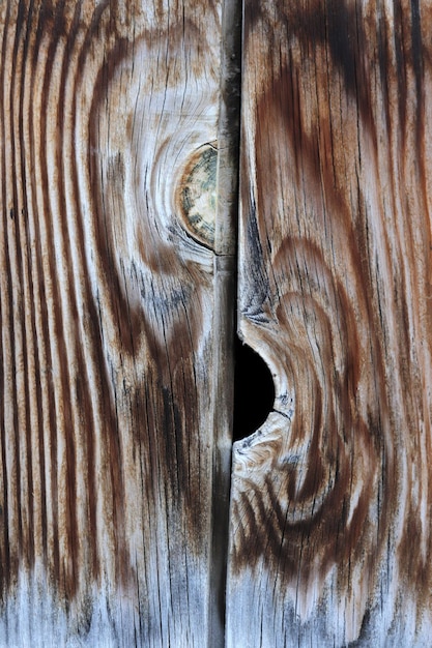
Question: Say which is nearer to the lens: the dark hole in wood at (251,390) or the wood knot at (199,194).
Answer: The wood knot

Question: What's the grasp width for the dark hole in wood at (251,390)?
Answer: About 1.3cm

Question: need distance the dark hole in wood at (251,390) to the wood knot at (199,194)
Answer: About 7.6cm

